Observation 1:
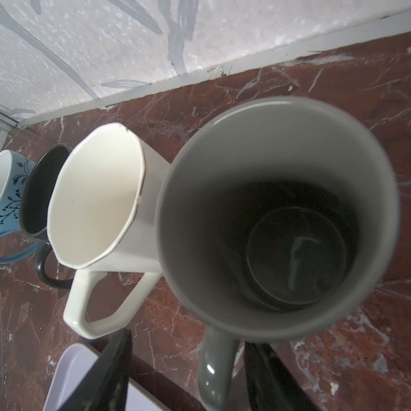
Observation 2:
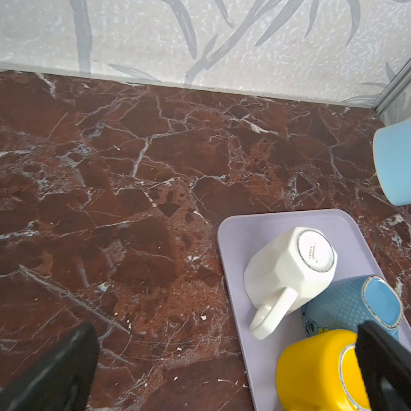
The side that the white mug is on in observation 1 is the left.
